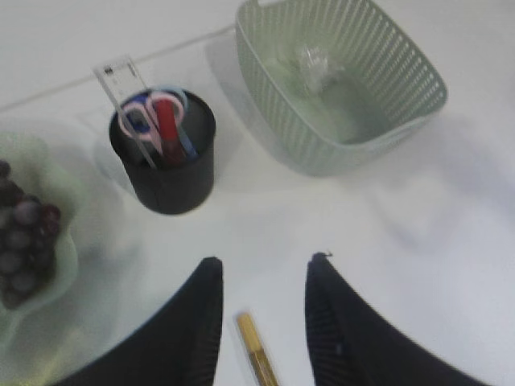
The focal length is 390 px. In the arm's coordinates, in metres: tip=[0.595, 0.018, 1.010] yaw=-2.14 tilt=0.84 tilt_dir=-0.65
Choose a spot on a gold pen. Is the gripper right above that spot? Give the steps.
Gold pen: at (255, 359)
Spot straight below the gripper: (234, 346)
Gap right in the image ≈ 0.017 m
Gap up in the image ≈ -0.010 m
Image right, in the arm's axes = (cos(yaw), sin(yaw)) = (cos(-2.14), sin(-2.14)) = (-0.539, -0.842)
Image up, in the arm's axes = (-sin(yaw), cos(yaw)) = (0.842, -0.539)
Move = gap right * image right + gap up * image up = 0.017 * (-0.539, -0.842) + (-0.010) * (0.842, -0.539) = (-0.018, -0.009) m
New position = tip + move = (0.595, 0.018) + (-0.018, -0.009) = (0.577, 0.009) m
Distance to move = sqrt((-0.018)^2 + (-0.009)^2) = 0.02012 m
Lined up (within 0.02 m)? 0.02012 >= 0.02, so no
